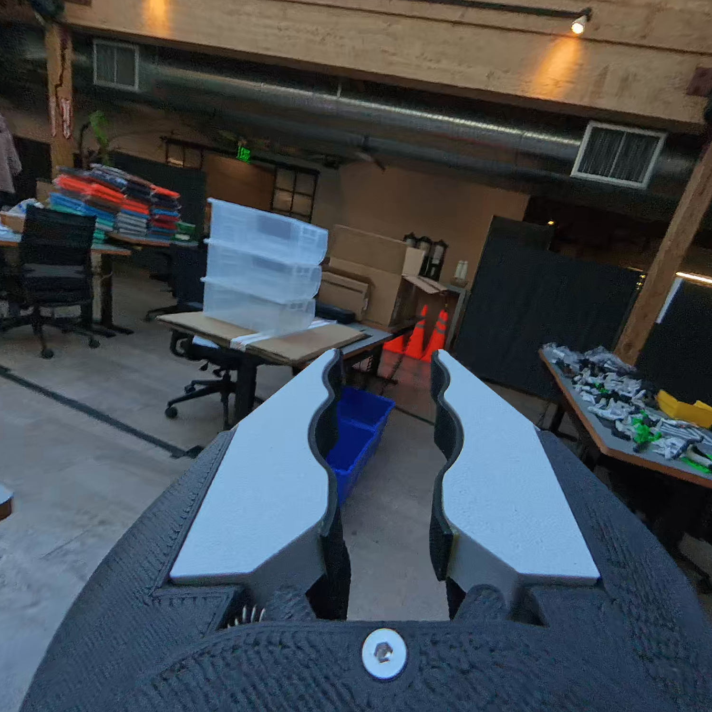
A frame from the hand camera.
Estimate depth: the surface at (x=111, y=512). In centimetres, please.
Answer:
163.0 centimetres, roughly.
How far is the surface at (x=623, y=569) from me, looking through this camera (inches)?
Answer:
I'd estimate 2.2 inches.
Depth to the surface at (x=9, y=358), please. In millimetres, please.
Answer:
2835 millimetres.
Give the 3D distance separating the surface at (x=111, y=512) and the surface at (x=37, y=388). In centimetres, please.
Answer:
They're about 135.5 centimetres apart.
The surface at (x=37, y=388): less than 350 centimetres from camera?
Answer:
yes
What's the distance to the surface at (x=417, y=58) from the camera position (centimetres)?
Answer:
It's roughly 392.5 centimetres from the lens.
